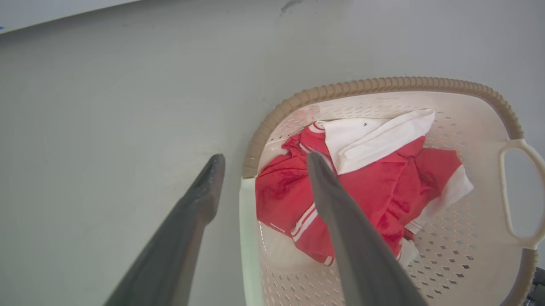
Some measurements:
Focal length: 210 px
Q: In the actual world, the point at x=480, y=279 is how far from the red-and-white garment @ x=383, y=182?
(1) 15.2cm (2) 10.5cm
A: (1)
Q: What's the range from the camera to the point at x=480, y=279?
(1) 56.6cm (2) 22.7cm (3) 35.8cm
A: (2)
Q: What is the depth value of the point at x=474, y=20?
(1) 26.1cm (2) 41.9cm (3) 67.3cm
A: (2)
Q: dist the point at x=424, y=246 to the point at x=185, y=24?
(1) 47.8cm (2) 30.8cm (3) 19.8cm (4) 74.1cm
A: (1)
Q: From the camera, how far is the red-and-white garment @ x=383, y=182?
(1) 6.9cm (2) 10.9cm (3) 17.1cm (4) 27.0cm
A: (4)
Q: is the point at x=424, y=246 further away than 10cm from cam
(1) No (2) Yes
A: (2)
